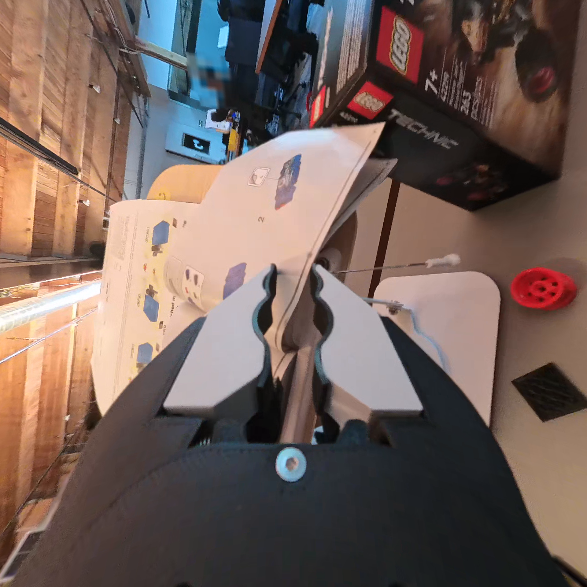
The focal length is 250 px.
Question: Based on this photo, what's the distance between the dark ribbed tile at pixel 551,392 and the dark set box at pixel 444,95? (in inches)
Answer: ~8.7 inches

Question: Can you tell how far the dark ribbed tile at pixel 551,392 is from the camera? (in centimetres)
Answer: 18.4 centimetres from the camera.

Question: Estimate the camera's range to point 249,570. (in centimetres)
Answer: Depth: 3.7 centimetres.

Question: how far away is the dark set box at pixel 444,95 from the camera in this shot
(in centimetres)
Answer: Roughly 14.9 centimetres.

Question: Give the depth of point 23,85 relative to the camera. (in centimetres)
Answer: It's about 307.7 centimetres away.

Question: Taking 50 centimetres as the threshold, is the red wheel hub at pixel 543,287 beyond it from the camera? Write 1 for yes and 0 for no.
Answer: 0

